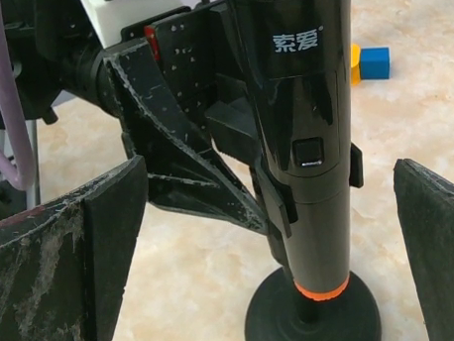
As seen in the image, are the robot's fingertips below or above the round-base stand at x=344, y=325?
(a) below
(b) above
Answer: b
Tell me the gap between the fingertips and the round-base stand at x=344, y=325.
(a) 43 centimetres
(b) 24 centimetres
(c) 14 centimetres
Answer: b
